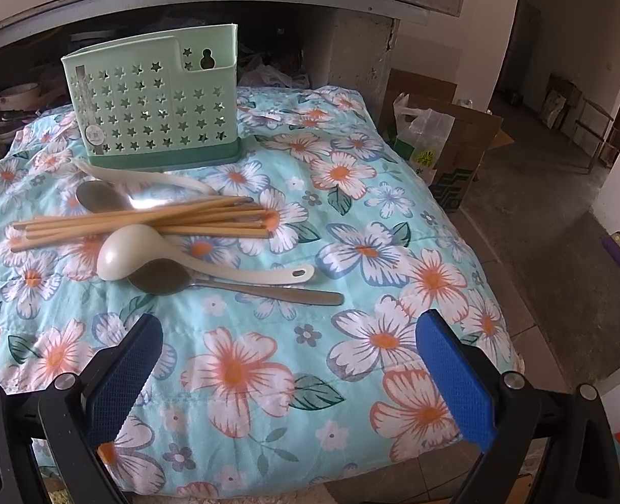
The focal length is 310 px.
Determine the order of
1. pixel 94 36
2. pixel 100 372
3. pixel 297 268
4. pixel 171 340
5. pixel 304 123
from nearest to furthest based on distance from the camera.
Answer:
1. pixel 100 372
2. pixel 171 340
3. pixel 297 268
4. pixel 304 123
5. pixel 94 36

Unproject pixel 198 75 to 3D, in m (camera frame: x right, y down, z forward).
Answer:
(-0.097, -0.156, 0.232)

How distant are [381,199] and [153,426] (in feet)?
0.851

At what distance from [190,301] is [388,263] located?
0.150 m

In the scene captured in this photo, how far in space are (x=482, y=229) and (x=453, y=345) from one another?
128.0cm

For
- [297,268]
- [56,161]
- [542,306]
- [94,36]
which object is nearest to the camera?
[297,268]

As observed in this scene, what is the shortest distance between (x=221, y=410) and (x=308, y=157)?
0.856ft

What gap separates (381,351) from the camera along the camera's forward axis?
18.9 centimetres

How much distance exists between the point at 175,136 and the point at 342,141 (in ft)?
0.613

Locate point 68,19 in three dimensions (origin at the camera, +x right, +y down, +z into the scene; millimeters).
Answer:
(-400, -386, 288)

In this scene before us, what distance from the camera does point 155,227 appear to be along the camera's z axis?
233 mm

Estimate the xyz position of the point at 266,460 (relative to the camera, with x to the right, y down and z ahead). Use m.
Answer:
(-0.021, 0.114, 0.142)

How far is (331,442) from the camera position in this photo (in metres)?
0.151

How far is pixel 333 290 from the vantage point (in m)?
0.226

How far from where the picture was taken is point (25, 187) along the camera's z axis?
0.228 meters

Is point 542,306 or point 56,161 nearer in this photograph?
point 56,161

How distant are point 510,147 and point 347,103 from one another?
7.121 ft

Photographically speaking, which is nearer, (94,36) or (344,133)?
(344,133)

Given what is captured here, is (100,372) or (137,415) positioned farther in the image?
(137,415)

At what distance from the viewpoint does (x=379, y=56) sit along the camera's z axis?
1.665ft

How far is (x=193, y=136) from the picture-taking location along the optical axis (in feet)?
0.914

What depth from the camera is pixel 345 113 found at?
45.4 cm

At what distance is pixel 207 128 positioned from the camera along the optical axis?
278mm
